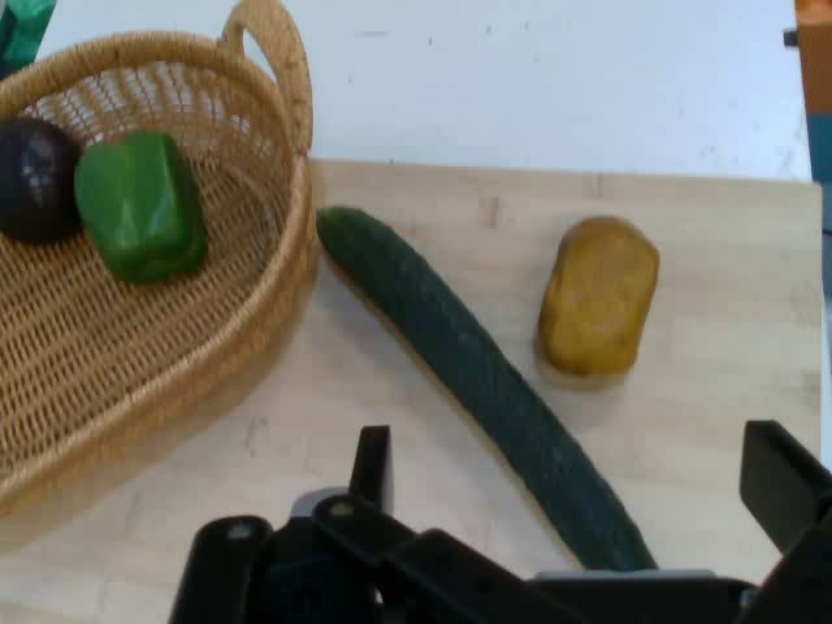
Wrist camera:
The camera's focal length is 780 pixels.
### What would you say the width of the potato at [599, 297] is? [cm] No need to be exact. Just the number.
5

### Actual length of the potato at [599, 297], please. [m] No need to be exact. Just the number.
0.09

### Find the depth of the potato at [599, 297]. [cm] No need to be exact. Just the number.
41

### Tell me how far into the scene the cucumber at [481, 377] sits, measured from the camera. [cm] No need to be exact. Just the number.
42

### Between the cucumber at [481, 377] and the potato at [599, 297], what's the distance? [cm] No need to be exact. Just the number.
8

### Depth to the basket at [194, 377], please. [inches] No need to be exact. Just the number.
17

